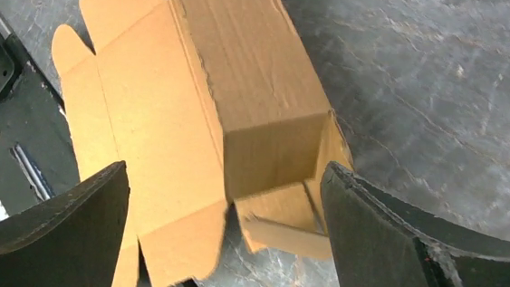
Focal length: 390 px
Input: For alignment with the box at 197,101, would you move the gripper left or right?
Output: left
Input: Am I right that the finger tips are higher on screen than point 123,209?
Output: yes
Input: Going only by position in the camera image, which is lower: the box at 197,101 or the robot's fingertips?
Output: the robot's fingertips
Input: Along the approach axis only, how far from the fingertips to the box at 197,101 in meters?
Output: 0.119 m
